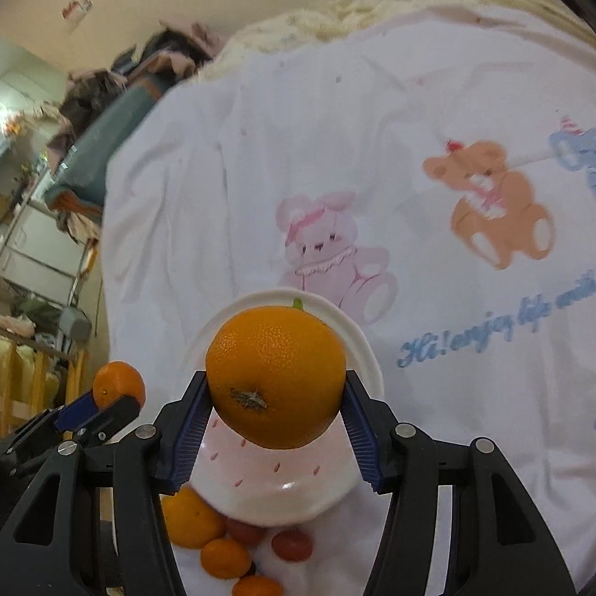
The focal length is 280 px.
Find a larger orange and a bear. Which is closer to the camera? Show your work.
Larger orange: pixel (275, 382), depth ≈ 9.7 cm
Bear: pixel (493, 202), depth ≈ 17.0 cm
Depths: 9.7 < 17.0
Closer: larger orange
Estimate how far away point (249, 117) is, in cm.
35.0
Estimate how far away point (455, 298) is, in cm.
17.1
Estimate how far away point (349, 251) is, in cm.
23.4
